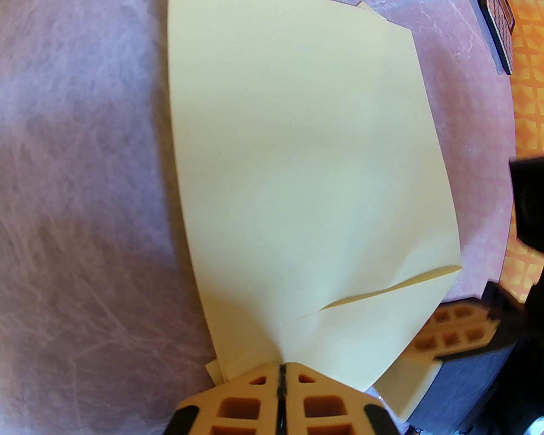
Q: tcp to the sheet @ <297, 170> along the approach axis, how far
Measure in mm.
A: 14 mm
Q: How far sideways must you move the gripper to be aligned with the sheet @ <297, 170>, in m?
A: right 0.013 m
